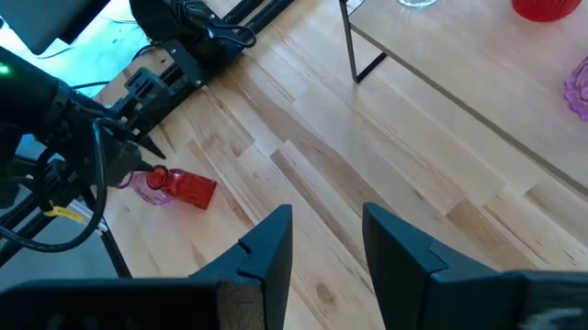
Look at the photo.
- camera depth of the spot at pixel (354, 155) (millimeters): 464
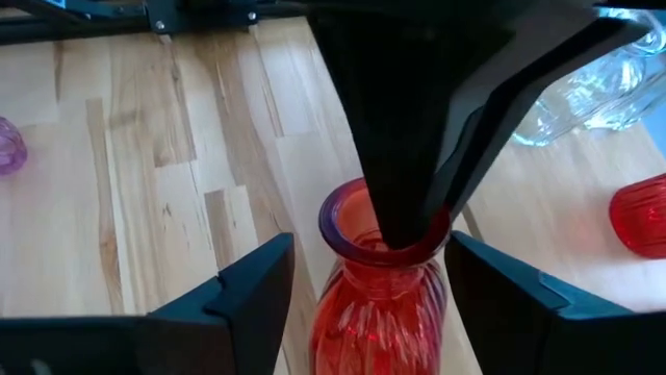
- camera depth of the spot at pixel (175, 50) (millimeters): 408
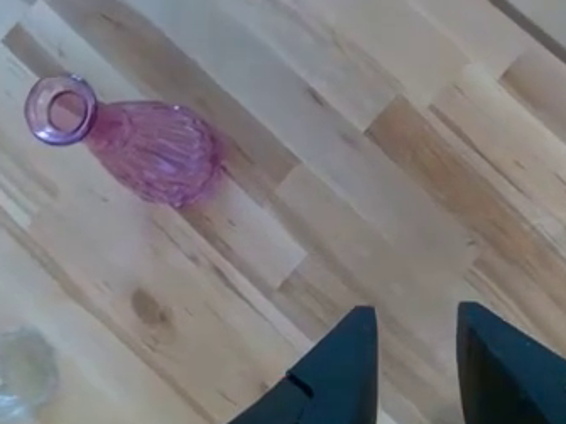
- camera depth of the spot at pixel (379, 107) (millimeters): 386
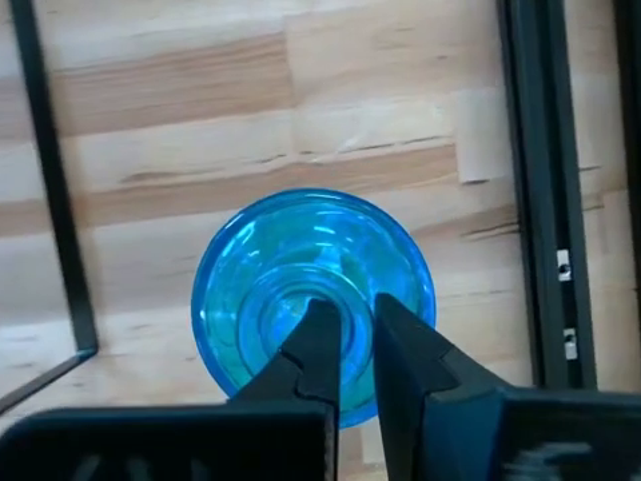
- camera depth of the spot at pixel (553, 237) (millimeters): 195
